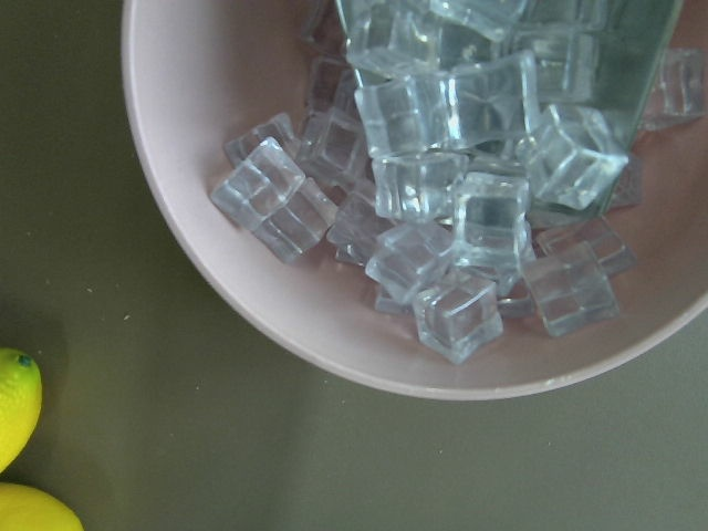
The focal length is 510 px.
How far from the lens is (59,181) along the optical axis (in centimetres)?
26.0

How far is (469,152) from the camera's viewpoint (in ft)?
0.543

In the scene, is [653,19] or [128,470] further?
[128,470]

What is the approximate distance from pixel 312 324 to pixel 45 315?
0.177 m

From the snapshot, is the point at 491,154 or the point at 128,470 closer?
the point at 491,154

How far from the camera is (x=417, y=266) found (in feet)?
0.565

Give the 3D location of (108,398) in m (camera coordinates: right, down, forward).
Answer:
(-0.133, 0.073, 0.276)

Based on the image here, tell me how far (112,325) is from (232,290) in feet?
0.469

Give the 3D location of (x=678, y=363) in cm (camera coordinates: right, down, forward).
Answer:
(15.9, 4.9, 25.0)

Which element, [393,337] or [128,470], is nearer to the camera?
[393,337]

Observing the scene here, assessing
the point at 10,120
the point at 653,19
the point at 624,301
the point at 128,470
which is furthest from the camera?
the point at 128,470

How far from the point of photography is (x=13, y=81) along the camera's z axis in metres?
0.254

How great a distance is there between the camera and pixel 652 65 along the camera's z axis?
0.142m

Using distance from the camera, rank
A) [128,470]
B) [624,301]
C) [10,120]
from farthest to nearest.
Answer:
[128,470] → [10,120] → [624,301]

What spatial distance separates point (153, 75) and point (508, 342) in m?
0.148

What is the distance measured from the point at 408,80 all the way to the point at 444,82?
1.1 centimetres

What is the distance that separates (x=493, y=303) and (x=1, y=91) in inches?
10.20

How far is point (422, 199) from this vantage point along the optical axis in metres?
0.166

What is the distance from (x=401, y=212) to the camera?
17.0cm

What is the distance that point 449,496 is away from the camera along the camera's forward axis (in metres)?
0.270

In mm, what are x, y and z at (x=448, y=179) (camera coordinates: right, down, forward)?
(30, -27, 164)

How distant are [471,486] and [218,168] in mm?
204

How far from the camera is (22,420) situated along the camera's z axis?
24.6 cm
